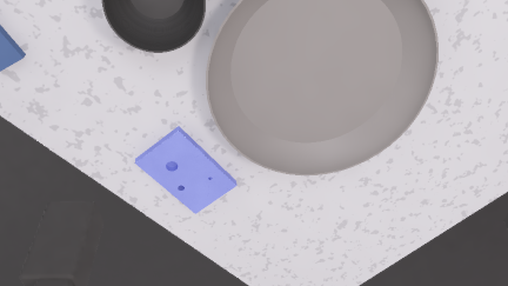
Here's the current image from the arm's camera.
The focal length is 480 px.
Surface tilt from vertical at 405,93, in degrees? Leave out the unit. 48
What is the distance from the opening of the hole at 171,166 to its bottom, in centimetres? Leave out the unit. 0.7
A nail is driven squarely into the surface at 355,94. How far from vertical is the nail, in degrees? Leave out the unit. 0
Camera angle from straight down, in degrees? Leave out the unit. 34
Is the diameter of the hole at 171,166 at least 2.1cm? no
